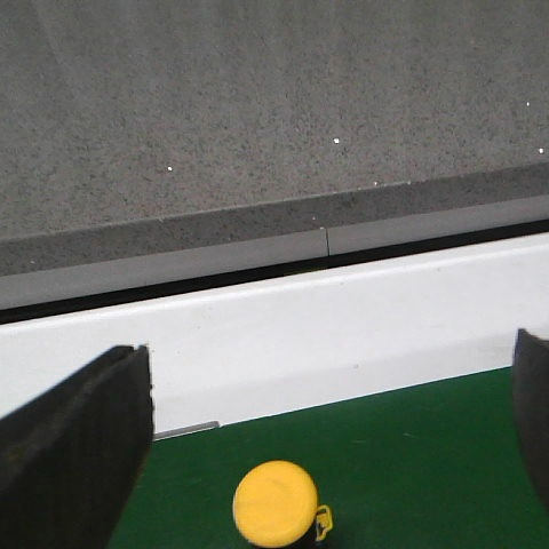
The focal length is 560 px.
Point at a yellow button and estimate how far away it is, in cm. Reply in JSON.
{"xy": [275, 502], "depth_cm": 23.4}
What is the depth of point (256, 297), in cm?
53.4
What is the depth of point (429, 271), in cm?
54.6
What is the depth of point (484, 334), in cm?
48.7
